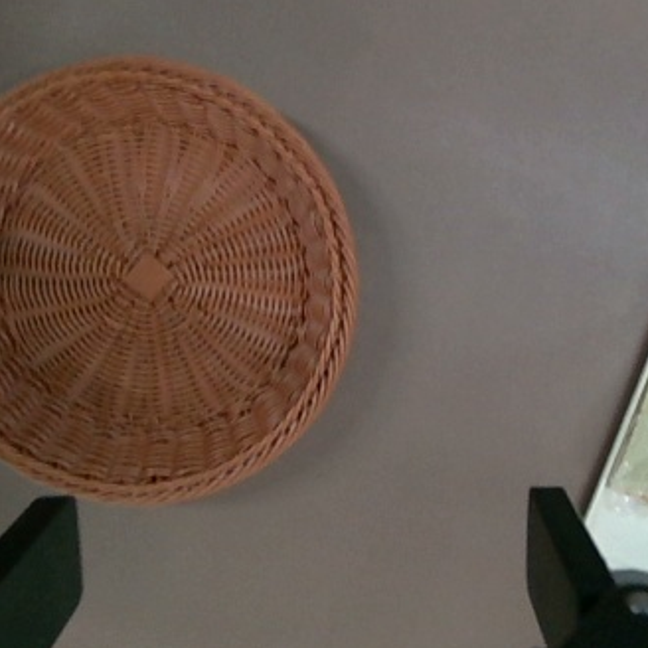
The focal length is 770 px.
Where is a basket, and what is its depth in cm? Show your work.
Position in the image: (129, 273)
Edge pixels: (131, 58), (131, 502)
Apparent span = 502 - 58 = 444 px
Actual span ~ 29.2 cm
Distance from the camera = focal length * actual span / apparent span = 770 * 29.2 / 444 = 50.6 cm
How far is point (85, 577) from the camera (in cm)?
56.7
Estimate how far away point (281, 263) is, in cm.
54.3
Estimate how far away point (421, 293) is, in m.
0.563
